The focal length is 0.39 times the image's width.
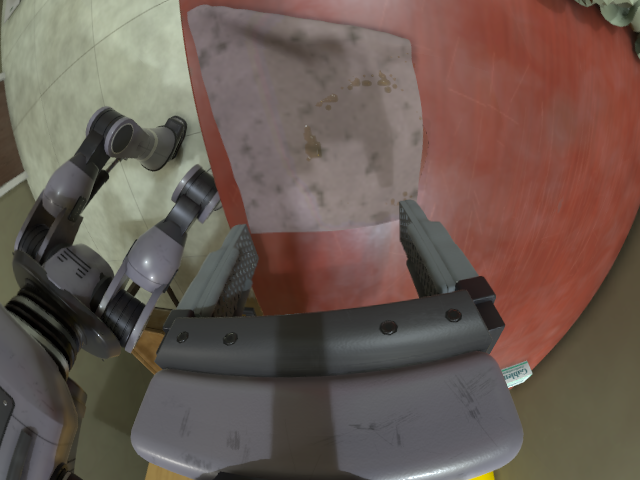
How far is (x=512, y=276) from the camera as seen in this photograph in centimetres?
22.9

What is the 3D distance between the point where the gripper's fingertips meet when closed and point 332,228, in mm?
47

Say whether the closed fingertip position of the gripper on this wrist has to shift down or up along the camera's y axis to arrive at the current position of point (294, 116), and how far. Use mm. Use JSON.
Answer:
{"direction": "up", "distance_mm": 76}

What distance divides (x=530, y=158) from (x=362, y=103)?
6.08 inches

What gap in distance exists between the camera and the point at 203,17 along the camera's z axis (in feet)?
0.34

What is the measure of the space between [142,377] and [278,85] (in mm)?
3129

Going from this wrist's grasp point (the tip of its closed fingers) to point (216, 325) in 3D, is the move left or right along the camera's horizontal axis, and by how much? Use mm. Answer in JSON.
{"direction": "left", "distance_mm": 34}

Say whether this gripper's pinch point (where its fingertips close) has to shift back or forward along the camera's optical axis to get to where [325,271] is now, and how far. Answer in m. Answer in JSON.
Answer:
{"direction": "forward", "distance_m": 0.074}

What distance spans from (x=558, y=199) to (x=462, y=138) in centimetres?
14.5

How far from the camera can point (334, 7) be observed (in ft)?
0.35

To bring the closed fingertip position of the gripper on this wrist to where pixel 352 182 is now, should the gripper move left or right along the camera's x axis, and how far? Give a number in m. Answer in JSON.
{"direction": "right", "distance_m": 0.021}

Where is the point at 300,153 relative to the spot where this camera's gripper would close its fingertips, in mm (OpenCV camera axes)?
(-16, -55, 12)

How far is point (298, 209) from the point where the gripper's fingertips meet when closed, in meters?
0.05

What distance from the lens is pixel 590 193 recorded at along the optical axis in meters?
0.16

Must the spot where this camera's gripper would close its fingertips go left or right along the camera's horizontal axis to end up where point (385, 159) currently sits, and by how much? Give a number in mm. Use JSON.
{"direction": "right", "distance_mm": 44}

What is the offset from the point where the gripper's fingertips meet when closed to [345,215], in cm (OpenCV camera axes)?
(1.7, -1.4, 3.9)

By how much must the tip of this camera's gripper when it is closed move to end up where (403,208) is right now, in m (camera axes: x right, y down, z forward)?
(0.044, -0.012, -0.021)

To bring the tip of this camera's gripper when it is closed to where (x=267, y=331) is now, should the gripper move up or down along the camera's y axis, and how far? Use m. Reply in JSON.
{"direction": "down", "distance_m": 0.030}

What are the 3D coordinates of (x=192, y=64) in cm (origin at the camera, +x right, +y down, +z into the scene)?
(-8.8, -12.1, 12.6)

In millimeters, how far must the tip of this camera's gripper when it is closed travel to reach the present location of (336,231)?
50
